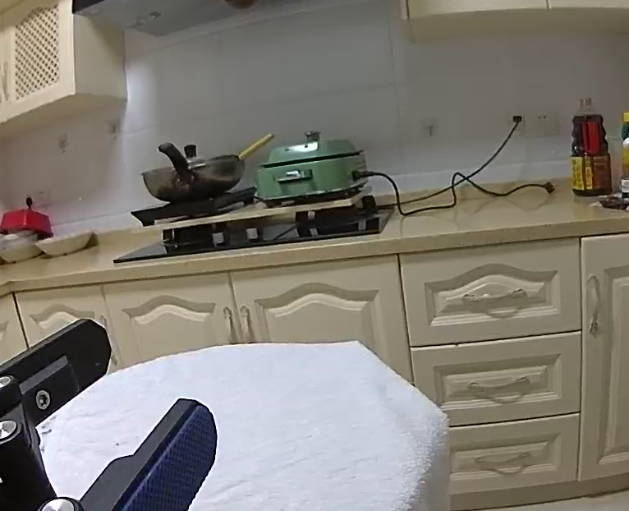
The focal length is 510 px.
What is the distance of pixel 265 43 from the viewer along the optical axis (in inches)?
62.45

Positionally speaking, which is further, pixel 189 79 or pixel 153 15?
pixel 189 79

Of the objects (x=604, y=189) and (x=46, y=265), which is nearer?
(x=604, y=189)

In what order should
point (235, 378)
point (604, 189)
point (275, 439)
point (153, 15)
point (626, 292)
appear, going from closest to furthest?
point (275, 439), point (235, 378), point (626, 292), point (604, 189), point (153, 15)

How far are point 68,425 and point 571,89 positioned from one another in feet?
5.120

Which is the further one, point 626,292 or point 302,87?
point 302,87

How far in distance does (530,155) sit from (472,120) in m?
0.212

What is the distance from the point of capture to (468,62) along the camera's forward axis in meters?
1.446

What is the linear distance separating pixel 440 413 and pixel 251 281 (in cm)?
72.2

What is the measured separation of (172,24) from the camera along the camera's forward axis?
156.2cm

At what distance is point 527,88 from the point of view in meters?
1.414

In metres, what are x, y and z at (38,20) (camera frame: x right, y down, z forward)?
(-0.990, -0.774, 1.414)

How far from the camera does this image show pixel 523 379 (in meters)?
1.053

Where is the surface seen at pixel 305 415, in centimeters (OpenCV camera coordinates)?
(-1.5, 17.3, 53.6)

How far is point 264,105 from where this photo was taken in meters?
1.625

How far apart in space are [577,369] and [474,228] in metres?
0.408

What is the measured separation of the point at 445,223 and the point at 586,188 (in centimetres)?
46.8

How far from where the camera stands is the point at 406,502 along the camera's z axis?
0.363 meters

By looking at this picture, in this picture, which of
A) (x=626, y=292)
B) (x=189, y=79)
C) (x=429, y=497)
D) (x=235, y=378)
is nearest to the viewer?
(x=429, y=497)

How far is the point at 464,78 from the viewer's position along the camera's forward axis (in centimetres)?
145.8

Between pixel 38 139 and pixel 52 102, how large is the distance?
471mm

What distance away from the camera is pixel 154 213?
1304mm

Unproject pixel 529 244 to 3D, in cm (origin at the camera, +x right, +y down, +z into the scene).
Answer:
(44.4, -2.4, 98.5)
